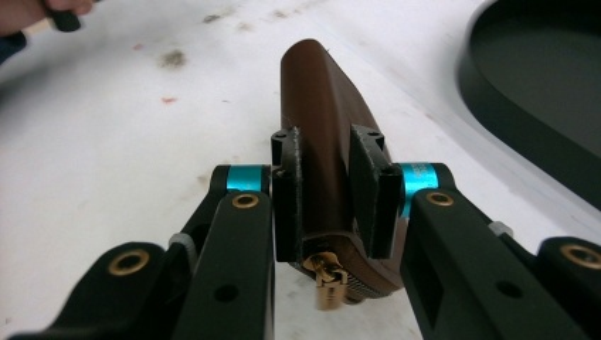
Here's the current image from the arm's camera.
Please tell me the depth of pixel [406, 51] as seen from the camera. Give it in millimeters. Digits only. Answer: 250
camera distance: pixel [197, 221] less than the wallet at [319, 91]? (yes/no) Answer: yes
Camera-to-pixel [437, 213] range, in millimeters? Digits only. Answer: 71
